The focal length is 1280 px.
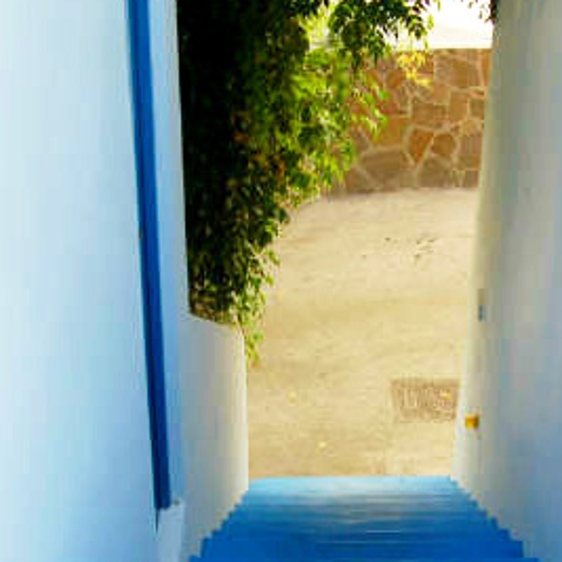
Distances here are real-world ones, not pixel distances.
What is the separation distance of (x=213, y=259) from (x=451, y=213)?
15.5ft

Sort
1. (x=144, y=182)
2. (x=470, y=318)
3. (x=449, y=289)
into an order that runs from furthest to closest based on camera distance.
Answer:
(x=449, y=289), (x=470, y=318), (x=144, y=182)

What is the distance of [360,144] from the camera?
10.9 m

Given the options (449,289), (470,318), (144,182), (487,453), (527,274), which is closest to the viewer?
(144,182)

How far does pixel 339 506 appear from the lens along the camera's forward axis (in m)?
6.80

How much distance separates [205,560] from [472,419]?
2.47 meters

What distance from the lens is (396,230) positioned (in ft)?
34.3

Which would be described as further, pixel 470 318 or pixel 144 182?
pixel 470 318

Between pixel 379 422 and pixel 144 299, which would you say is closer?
pixel 144 299

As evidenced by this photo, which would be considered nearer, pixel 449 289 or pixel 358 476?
pixel 358 476

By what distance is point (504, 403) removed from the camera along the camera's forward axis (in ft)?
19.4

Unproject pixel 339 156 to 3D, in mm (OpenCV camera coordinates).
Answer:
(337, -699, 7314)

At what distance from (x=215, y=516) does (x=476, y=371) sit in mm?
1821

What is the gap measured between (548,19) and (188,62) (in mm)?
1578

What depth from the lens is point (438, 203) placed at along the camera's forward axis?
10831mm

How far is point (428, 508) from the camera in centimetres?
683

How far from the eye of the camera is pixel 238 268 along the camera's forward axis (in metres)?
6.45

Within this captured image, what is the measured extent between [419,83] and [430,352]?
2.53m

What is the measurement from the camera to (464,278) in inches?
388

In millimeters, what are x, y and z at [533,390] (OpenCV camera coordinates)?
(1012, 437, 5064)

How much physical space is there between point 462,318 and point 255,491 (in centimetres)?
269

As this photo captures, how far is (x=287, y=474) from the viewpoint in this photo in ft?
27.8

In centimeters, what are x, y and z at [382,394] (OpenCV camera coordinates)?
(71, 80, 889)
